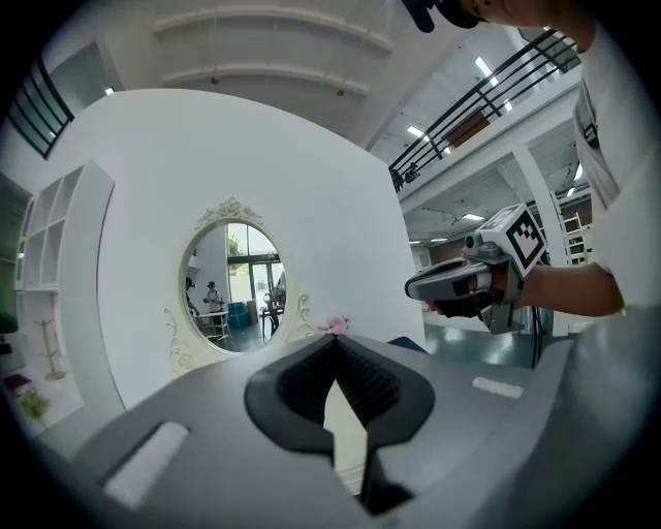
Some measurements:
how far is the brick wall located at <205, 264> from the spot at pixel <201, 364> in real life This photo doesn't show any brick wall.
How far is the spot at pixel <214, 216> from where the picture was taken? 545 mm
